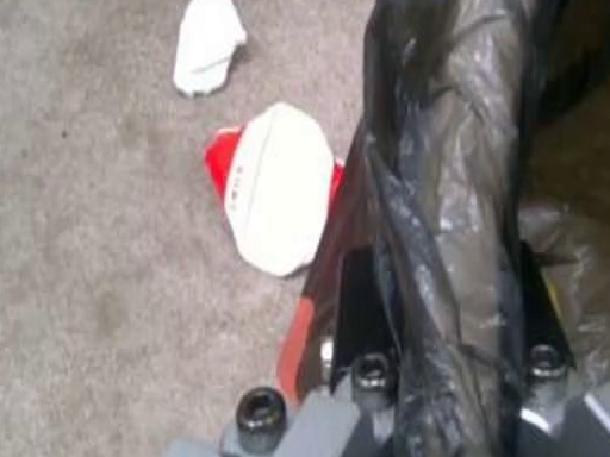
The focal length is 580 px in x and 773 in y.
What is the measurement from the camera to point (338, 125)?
61.0 centimetres

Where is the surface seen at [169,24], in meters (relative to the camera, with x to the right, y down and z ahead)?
(-0.148, -0.171, 0.673)

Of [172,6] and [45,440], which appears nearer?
[45,440]

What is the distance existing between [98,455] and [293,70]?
1.175 ft

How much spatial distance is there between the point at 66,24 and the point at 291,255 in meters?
0.35

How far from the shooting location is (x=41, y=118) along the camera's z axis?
589 millimetres

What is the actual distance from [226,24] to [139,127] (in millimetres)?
122

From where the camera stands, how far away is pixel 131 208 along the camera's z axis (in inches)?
21.33

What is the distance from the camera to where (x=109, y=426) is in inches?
17.14

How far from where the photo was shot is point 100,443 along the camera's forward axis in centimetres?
42.9

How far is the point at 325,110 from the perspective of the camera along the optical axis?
0.62m

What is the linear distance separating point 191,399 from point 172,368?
0.03m

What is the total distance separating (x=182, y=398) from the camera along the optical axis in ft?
1.48

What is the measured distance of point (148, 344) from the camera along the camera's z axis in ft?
1.55

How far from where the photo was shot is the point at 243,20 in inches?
26.91

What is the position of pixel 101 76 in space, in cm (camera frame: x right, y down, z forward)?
(-20.5, -11.7, 62.4)

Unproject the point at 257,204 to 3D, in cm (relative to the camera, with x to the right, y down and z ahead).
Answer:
(-3.7, -1.5, 49.6)

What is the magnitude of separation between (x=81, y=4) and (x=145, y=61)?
0.340ft

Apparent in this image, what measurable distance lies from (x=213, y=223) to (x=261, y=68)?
0.17 m
